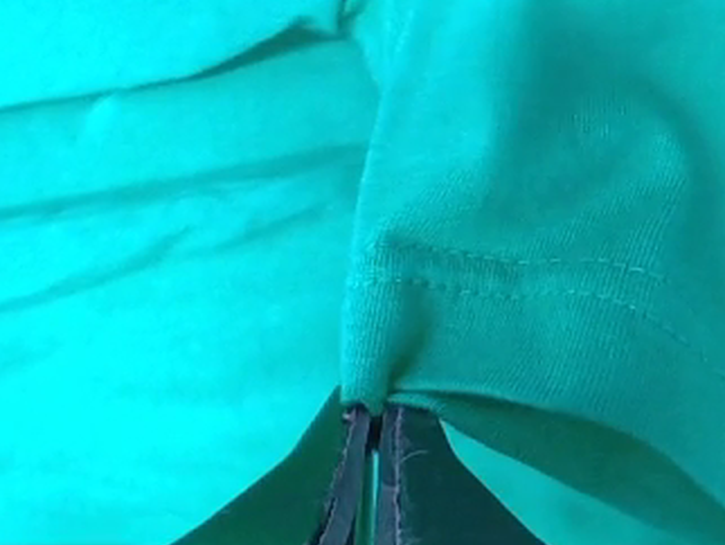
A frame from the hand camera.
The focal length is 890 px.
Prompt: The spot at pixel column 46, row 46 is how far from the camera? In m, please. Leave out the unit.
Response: 0.224

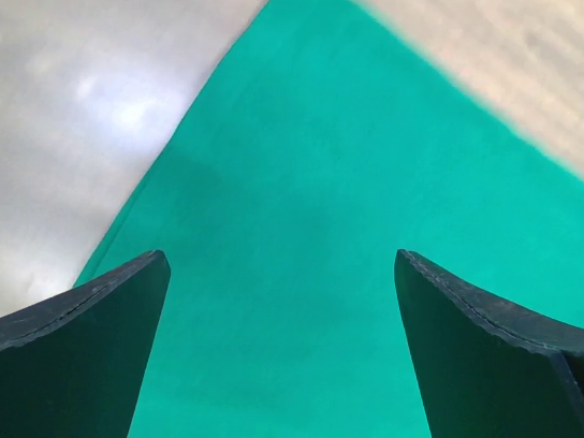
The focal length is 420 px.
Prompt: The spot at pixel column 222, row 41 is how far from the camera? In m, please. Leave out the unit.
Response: 0.228

